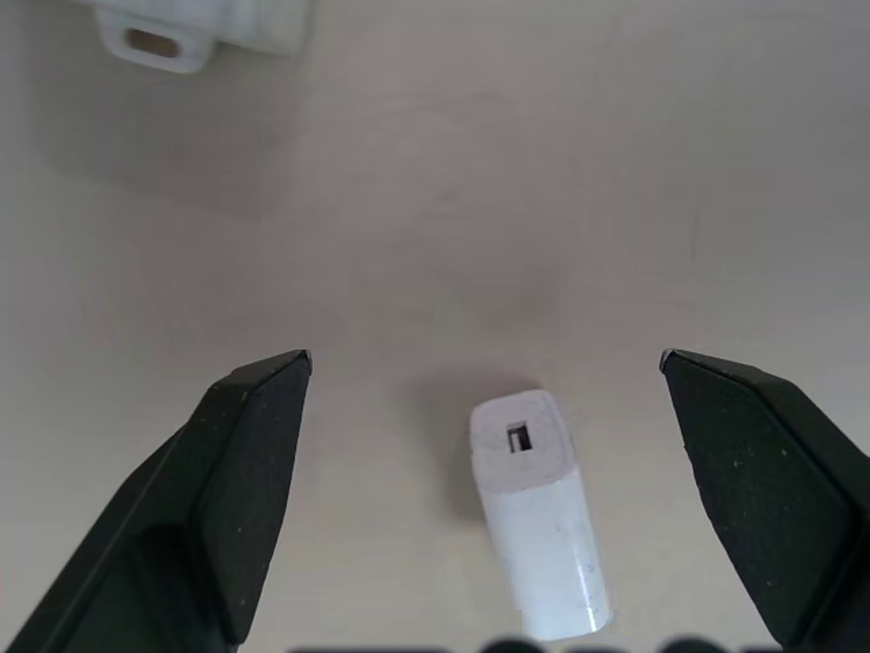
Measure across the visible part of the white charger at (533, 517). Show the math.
Physical span ≈ 2.3 cm
Opposite edges: (490, 530), (586, 503)
Span in pixels = sqrt((586 - 490)^2 + (530 - 503)^2) = 100 px
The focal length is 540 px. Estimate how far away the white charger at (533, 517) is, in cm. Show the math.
Distance from the camera = focal length * physical span / span in pixels = 540 * 2.3 / 100 = 12.4 cm
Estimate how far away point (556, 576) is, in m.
0.128
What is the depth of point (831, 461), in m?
0.063
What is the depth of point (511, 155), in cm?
12.4
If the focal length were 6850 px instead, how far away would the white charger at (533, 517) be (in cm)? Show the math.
Distance from the camera = focal length * physical span / span in pixels = 6850 * 2.3 / 100 = 157.5 cm
